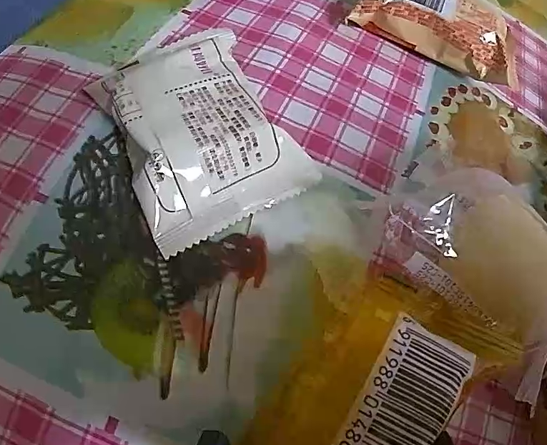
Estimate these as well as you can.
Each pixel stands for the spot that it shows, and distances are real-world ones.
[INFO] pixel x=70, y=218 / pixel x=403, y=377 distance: 12.2 cm
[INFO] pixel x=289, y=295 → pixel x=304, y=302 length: 0.6 cm
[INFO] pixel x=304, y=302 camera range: 15.1 cm
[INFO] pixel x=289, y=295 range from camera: 15.2 cm
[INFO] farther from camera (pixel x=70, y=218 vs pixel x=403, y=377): Pixel x=70, y=218
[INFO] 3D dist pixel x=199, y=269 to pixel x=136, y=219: 3.0 cm
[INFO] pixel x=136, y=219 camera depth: 15.2 cm
